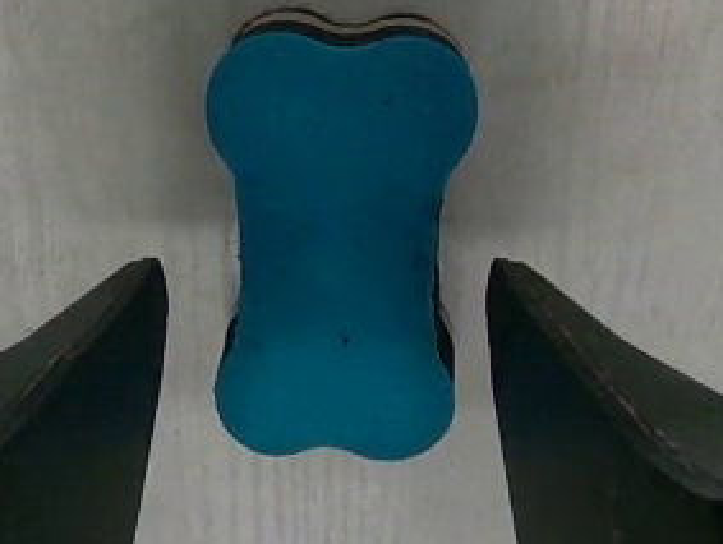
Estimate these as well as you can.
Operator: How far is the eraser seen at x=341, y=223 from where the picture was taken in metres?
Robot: Estimated at 0.150 m.
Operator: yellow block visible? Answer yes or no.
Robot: No
